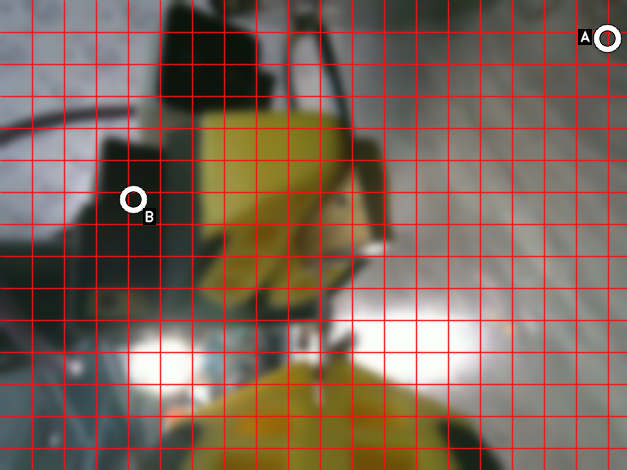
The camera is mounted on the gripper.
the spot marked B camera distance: 0.135 metres
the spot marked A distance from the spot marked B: 0.139 metres
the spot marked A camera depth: 0.078 metres
